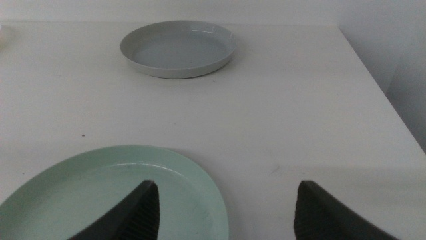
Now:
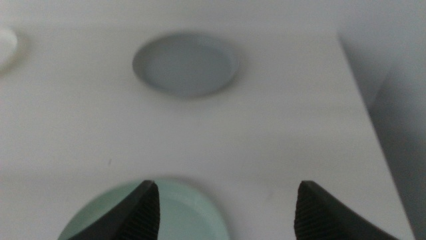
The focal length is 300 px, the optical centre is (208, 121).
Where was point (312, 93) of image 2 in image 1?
[319, 71]
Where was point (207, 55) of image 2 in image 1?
[202, 42]
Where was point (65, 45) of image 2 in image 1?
[51, 34]
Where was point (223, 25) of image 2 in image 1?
[219, 18]
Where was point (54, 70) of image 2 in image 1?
[35, 53]
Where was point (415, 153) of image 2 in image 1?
out of view
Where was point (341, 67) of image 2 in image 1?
[348, 51]
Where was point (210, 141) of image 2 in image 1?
[205, 113]
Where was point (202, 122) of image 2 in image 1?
[196, 96]
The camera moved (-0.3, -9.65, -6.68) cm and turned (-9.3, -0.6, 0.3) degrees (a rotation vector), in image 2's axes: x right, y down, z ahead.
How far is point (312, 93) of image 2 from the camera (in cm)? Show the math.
In image 1: (319, 71)
Lens distortion: small
With the camera's turn undone = (319, 71) rotated by (9.3, 0.6, -0.3) degrees = (327, 18)
Disparity in y = 18 - 93 = -75 px
Pixels from centre = 18 - 121 = -103 px
Depth = (focal length × move down - pixels from centre × move ahead) / disparity = (300 × (-9.65) - (-103) × (-6.68)) / (-75) = (-2895 - 688.04) / (-75) = -3583.04 / (-75) = 47.8 cm
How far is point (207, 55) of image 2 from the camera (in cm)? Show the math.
In image 1: (202, 42)
Lens distortion: small
With the camera's turn undone = (202, 42) rotated by (9.3, 0.6, -0.3) degrees = (204, -13)
Disparity in y = -13 - 55 = -68 px
Pixels from centre = -13 - 121 = -134 px
Depth = (focal length × move down - pixels from centre × move ahead) / disparity = (300 × (-9.65) - (-134) × (-6.68)) / (-68) = (-2895 - 895.12) / (-68) = -3790.12 / (-68) = 55.7 cm
